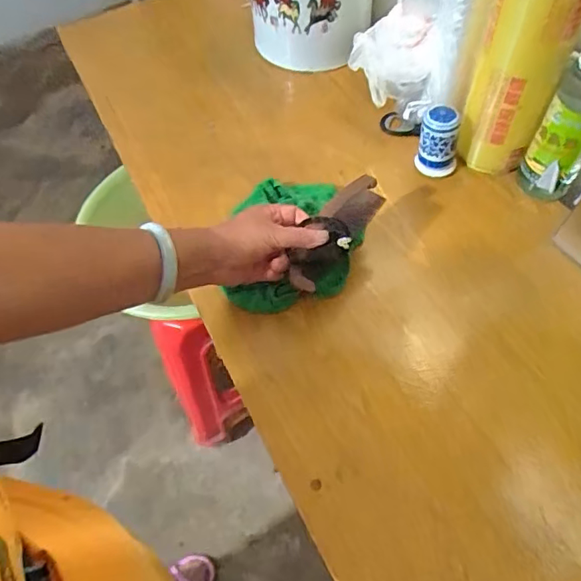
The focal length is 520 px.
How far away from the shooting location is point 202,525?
1291mm

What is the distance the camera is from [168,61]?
94.3 centimetres

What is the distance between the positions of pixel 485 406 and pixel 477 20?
1.320 feet

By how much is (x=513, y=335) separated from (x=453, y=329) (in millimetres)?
58

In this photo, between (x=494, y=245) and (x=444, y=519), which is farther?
(x=494, y=245)

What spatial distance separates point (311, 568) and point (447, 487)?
2.954ft

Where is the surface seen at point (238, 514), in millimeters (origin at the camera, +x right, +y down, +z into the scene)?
(-125, 540, 1296)

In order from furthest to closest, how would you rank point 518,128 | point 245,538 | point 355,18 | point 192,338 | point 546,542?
point 245,538, point 192,338, point 355,18, point 518,128, point 546,542

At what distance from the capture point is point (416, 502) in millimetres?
468

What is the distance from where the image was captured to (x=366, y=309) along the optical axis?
565mm

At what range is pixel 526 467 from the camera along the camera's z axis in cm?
47.1

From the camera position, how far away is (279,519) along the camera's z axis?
1.281 metres

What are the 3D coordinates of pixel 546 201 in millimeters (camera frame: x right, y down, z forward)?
(310, -108, 619)

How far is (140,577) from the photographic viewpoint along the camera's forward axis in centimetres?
36.6

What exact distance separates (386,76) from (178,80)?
0.475 meters

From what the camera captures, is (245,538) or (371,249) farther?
(245,538)

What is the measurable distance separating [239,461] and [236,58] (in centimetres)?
96.3

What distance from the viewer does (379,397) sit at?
51.2 cm

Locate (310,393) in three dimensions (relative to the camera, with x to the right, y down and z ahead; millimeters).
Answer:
(20, 100, 516)

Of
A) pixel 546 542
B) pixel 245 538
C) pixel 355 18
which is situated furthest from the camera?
pixel 245 538

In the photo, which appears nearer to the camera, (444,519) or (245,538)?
(444,519)

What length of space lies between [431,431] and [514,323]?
0.481 ft

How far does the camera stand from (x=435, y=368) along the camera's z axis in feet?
1.706
